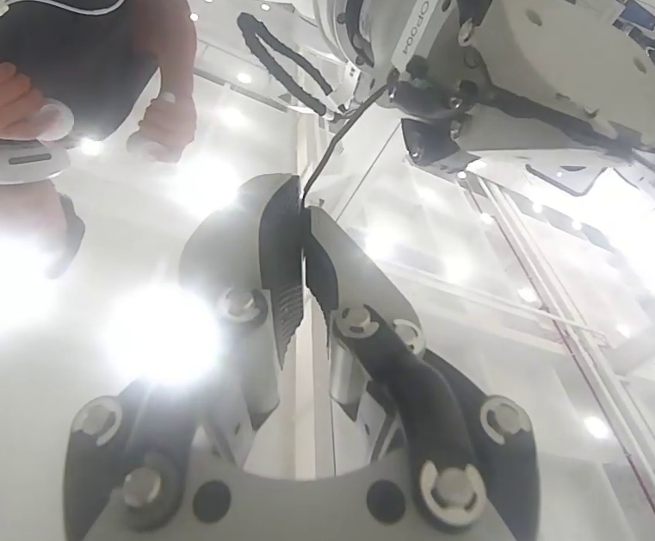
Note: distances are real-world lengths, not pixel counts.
(1) distance from point [647, 489] to point [489, 300]?
Solution: about 336.6cm
(2) Distance, point [449, 442] to point [493, 436]?
Solution: about 1.0cm
(3) Which sits further from the lens, point [526, 353] or point [355, 30]?
Solution: point [526, 353]
(4) Please report the distance between the lens and point [449, 442].
Solution: about 7.1cm
(5) Distance of point [433, 5] relative to point [355, 30]?
Solution: about 7.1cm
(6) I want to know how far point [489, 300] is from the camera.
Solution: about 757.0cm
